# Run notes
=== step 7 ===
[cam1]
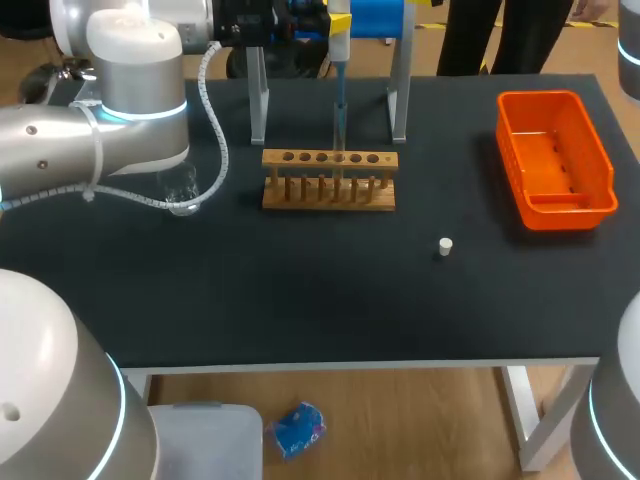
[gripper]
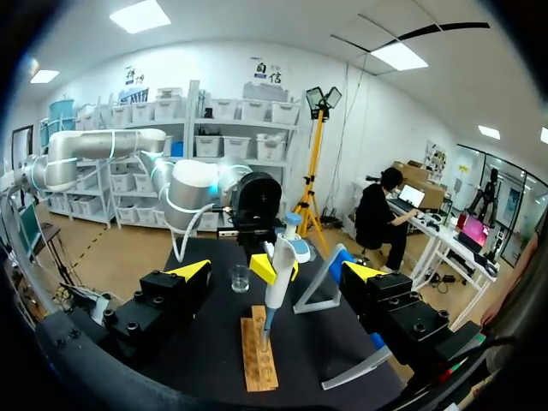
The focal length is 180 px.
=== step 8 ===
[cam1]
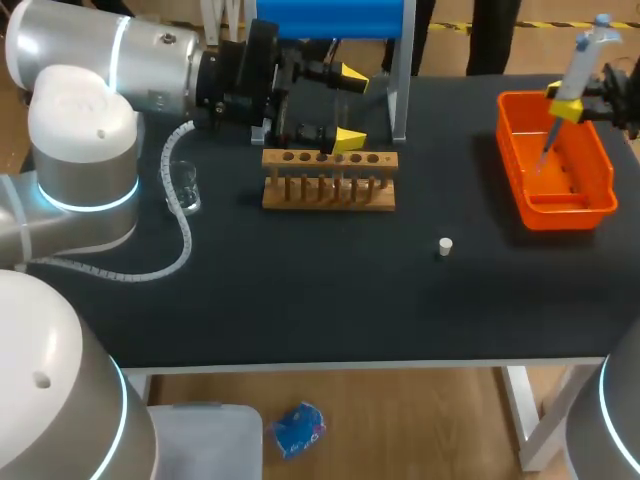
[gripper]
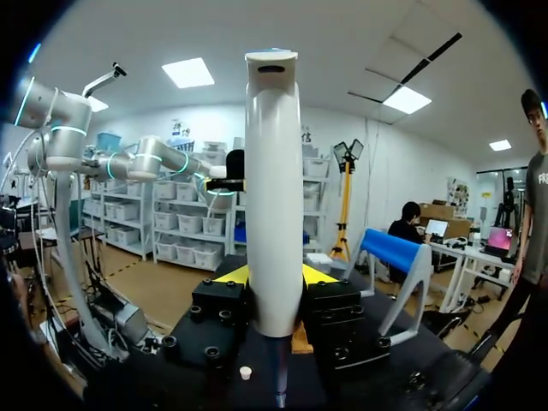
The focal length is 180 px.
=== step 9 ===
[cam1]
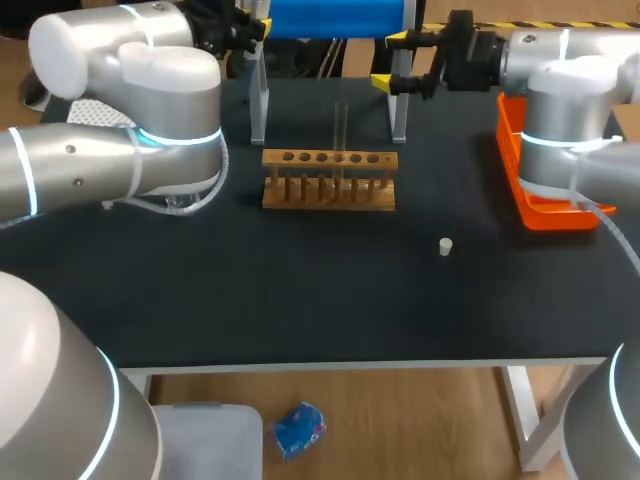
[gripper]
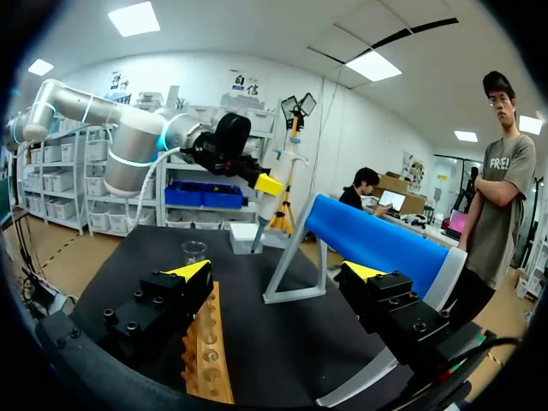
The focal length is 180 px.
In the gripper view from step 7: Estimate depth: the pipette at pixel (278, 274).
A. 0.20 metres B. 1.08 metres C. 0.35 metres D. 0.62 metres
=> A
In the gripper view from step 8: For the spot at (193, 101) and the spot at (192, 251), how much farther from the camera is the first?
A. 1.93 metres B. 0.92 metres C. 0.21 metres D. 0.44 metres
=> D
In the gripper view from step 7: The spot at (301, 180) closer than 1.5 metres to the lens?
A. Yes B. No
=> B
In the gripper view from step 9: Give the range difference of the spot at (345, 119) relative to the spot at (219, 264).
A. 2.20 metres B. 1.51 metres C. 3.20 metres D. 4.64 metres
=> A
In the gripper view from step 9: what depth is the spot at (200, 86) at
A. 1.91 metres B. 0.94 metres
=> A
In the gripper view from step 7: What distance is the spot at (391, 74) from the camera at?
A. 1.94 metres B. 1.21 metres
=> A
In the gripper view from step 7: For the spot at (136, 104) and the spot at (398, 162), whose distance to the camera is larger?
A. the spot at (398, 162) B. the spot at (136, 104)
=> A
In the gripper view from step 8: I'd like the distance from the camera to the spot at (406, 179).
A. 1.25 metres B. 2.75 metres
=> B
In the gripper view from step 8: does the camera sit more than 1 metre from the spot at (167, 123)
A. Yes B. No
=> A
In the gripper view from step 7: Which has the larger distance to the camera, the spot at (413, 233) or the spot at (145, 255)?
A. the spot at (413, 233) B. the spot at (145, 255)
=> A
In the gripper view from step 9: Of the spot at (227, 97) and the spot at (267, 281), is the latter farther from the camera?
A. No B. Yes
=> A
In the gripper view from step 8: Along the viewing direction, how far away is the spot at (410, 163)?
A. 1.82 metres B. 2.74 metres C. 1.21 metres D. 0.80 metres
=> B
